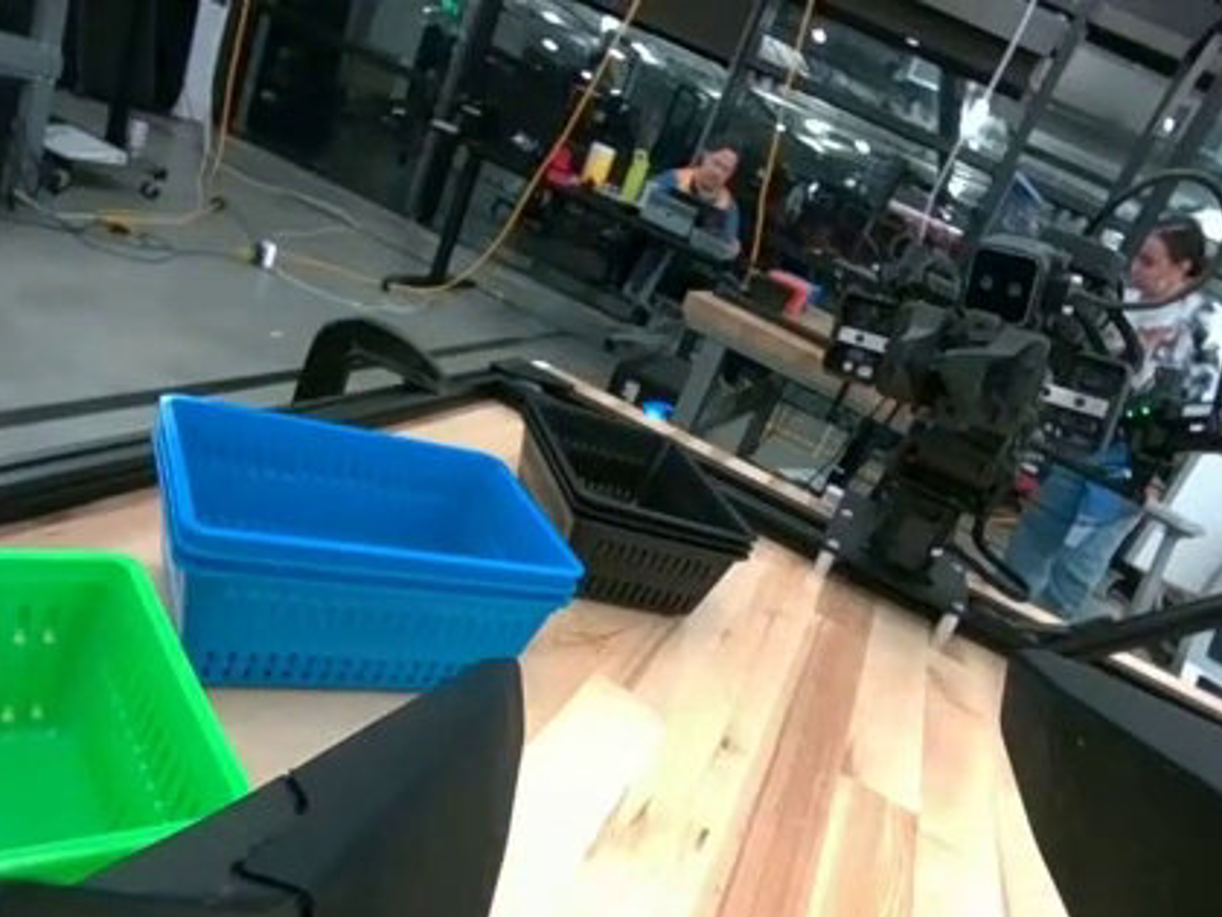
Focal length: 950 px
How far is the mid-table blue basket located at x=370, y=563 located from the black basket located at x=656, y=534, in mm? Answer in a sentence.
A straight line from the mid-table blue basket located at x=370, y=563 to the black basket located at x=656, y=534 would be 204mm long.
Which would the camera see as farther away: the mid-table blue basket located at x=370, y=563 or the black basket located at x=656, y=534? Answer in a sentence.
Seen from the camera, of the mid-table blue basket located at x=370, y=563 and the black basket located at x=656, y=534 the further one is the black basket.
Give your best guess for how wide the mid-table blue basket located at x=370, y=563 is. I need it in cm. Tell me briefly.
The mid-table blue basket located at x=370, y=563 measures 15.4cm across.
